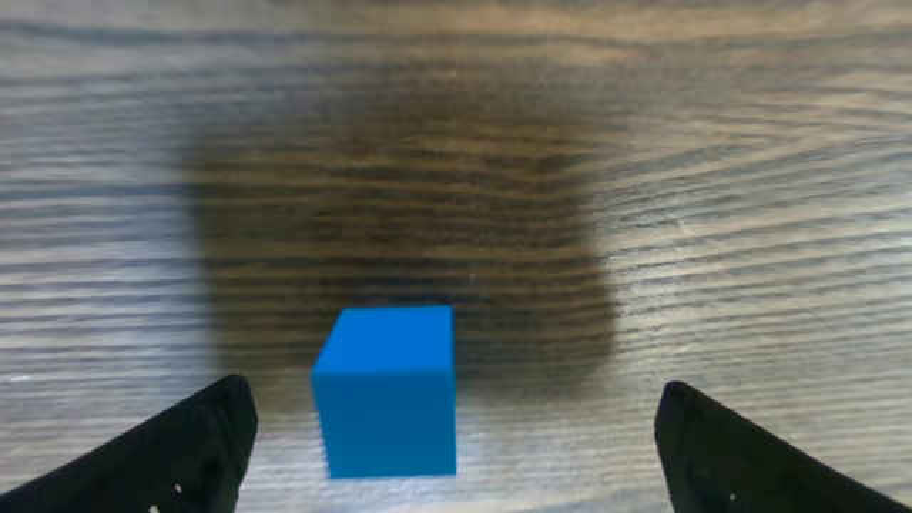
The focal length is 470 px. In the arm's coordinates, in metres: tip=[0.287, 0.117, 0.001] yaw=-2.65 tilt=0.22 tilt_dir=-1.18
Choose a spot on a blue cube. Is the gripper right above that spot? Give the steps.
Blue cube: at (381, 378)
Spot straight below the gripper: (455, 404)
Gap right in the picture ≈ -0.014 m
Gap up in the picture ≈ 0.013 m
Picture right, in the arm's axes = (cos(yaw), sin(yaw)) = (cos(-2.65), sin(-2.65)) = (-0.882, -0.472)
Picture up, in the arm's axes = (-sin(yaw), cos(yaw)) = (0.472, -0.882)
Move = gap right × picture right + gap up × picture up = -0.014 × (-0.882, -0.472) + 0.013 × (0.472, -0.882) = (0.018, -0.005) m
Target = tip + move = (0.287, 0.117) + (0.018, -0.005) = (0.305, 0.112) m
Distance to move = √(0.018² + (-0.005)²) = 0.019 m
Lined up (within 0.02 m)? 0.019 < 0.02, so yes
